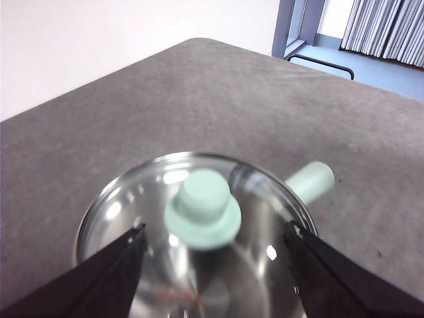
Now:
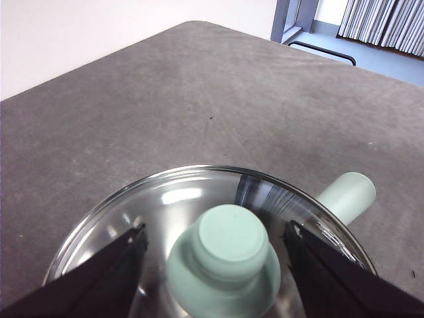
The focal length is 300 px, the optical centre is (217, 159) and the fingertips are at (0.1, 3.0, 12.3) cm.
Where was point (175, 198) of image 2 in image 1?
[172, 177]
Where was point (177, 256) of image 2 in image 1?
[171, 206]
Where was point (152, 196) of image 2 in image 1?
[152, 177]
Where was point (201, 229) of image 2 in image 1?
[185, 183]
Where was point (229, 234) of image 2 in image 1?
[203, 186]
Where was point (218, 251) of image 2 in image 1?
[195, 195]
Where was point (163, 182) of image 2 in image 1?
[162, 166]
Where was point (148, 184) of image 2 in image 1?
[149, 167]
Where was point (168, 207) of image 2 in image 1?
[167, 184]
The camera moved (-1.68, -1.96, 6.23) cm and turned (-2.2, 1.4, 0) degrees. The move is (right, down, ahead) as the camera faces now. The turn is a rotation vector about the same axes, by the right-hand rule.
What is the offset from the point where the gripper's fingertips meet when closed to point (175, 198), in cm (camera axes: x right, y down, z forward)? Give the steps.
In image 1: (172, 177)
Lens distortion: small
Corrected for the turn = (172, 177) rotated by (2.2, -1.4, 0) degrees = (165, 166)
Parallax in y = 166 − 198 = -32 px
Pixels from centre = 166 − 159 = 7 px
Depth = (focal length × move down − pixels from centre × move ahead) ÷ parallax = (300 × (-1.96) − 7 × 6.23) ÷ (-32) = (-588 − 43.61) ÷ (-32) = -631.61 ÷ (-32) = 19.7 cm
Right of the camera = (x − centre x) × depth ÷ focal length = (175 − 217) × 19.7 ÷ 300 = -2.8 cm
Down from the camera = (y − centre y) × depth ÷ focal length = (198 − 159) × 19.7 ÷ 300 = 2.6 cm
Offset = (right, down, depth) − fingertips = (-2.8, 2.6, 19.7) − (0.1, 3.0, 12.3) = (-2.9, -0.4, 7.4) cm
If I closed now, would that point be between the fingertips? no
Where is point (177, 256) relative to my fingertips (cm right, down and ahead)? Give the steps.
In image 1: (171, 206)
Lens distortion: small
Corrected for the turn = (171, 206) rotated by (2.2, -1.4, 0) degrees = (164, 194)
Parallax in y = 194 − 256 = -62 px
Pixels from centre = 194 − 159 = 35 px
Depth = (focal length × move down − pixels from centre × move ahead) ÷ parallax = (300 × (-1.96) − 35 × 6.23) ÷ (-62) = (-588 − 218.05) ÷ (-62) = -806.05 ÷ (-62) = 13.0 cm
Right of the camera = (x − centre x) × depth ÷ focal length = (177 − 217) × 13.0 ÷ 300 = -1.7 cm
Down from the camera = (y − centre y) × depth ÷ focal length = (256 − 159) × 13.0 ÷ 300 = 4.2 cm
Offset = (right, down, depth) − fingertips = (-1.7, 4.2, 13.0) − (0.1, 3.0, 12.3) = (-1.8, 1.2, 0.7) cm
If I closed now, would that point be between the fingertips? maybe
